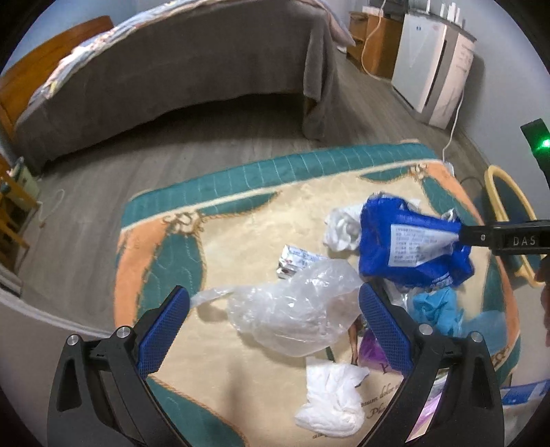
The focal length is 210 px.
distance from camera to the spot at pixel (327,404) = 4.8 in.
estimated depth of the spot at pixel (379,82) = 41.1 in.
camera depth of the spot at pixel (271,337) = 5.6 in.
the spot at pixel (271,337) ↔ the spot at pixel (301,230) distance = 4.5 in.
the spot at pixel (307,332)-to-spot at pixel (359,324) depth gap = 1.4 in.
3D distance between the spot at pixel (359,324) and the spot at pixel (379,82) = 59.3 in.
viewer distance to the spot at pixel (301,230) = 8.7 in.
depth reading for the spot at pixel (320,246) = 8.3 in.
